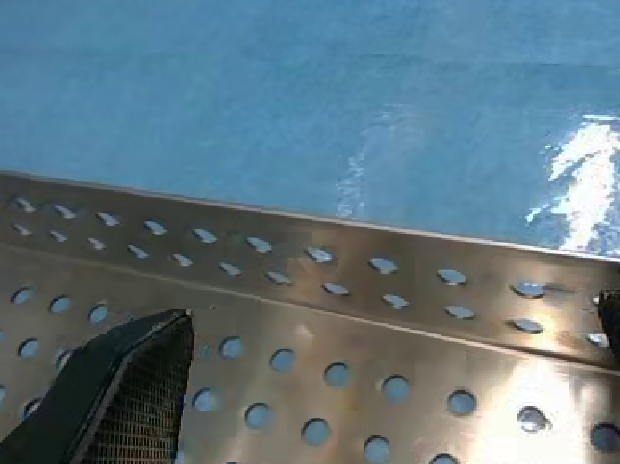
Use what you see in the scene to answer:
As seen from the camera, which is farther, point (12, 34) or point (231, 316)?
point (12, 34)

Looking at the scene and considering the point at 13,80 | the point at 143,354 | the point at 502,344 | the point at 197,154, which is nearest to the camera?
the point at 143,354

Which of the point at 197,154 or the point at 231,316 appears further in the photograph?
the point at 197,154

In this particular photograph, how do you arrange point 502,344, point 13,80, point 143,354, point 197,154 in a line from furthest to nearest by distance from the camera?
point 13,80 > point 197,154 > point 502,344 > point 143,354

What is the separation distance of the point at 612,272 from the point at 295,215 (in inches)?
2.55

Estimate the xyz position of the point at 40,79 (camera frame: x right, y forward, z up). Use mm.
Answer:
(-115, 273, 66)

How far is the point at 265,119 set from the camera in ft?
0.730

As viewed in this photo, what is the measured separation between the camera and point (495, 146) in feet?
0.624

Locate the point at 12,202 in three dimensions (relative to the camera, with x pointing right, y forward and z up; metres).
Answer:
(-0.088, 0.188, 0.009)

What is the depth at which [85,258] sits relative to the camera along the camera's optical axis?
19.9 centimetres

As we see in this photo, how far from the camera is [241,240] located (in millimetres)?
155

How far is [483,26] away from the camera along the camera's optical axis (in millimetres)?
227

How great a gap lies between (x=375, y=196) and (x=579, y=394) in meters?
0.080

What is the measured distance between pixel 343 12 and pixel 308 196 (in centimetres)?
9.8

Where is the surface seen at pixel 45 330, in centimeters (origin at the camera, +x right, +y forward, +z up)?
(-7.8, 18.8, -2.9)

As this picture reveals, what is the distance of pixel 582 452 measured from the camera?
0.128 metres

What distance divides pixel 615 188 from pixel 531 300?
0.209 feet

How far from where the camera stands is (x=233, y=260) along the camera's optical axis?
6.45 inches

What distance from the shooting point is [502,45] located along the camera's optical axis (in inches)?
8.58

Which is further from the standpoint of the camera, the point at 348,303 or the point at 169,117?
the point at 169,117

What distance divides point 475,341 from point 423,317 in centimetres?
1.4

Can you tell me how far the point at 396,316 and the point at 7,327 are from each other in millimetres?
120

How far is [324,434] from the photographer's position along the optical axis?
0.146m
